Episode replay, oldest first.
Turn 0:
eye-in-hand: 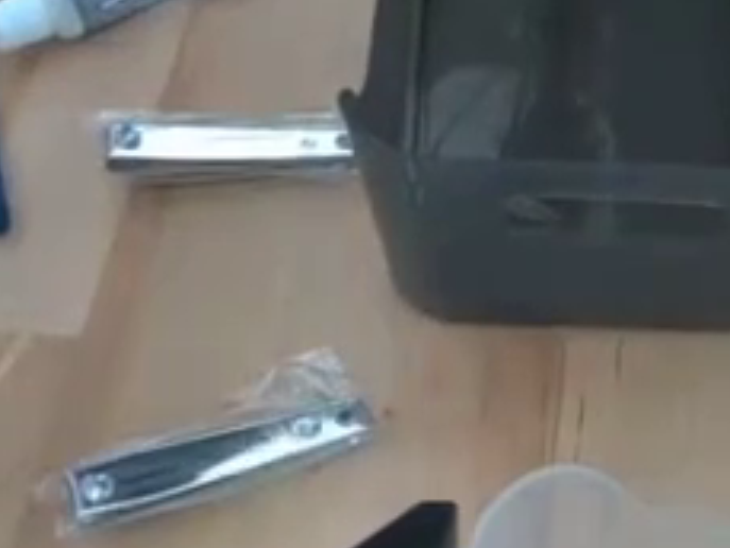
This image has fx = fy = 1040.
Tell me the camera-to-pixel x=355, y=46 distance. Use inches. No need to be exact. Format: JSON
{"answer_in": 15}
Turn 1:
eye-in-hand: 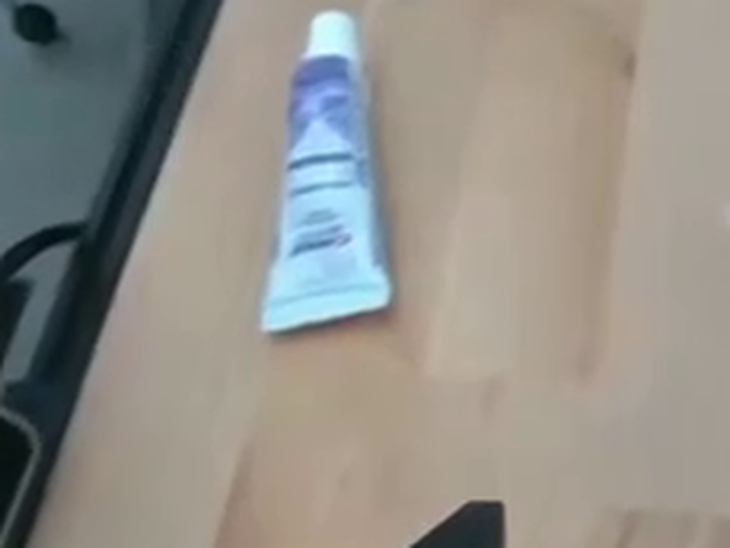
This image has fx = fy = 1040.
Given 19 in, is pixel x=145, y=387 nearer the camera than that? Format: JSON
{"answer": true}
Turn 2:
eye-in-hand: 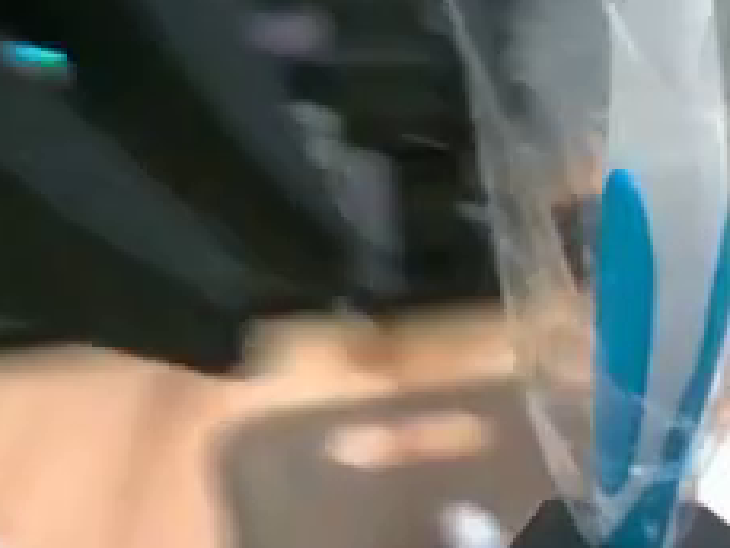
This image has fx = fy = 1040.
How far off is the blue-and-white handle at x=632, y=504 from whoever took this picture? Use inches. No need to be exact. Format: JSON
{"answer_in": 3}
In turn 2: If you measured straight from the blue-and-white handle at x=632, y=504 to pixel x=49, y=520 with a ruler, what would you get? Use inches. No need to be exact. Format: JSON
{"answer_in": 17}
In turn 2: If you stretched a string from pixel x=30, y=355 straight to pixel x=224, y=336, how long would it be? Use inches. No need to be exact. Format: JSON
{"answer_in": 21}
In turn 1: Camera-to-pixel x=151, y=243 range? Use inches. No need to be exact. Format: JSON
{"answer_in": 13}
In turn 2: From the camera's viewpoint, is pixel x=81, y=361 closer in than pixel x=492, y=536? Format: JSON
{"answer": false}
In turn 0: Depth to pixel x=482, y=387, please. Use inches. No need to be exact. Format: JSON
{"answer_in": 12}
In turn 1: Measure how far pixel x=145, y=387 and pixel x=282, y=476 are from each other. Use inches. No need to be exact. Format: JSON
{"answer_in": 2}
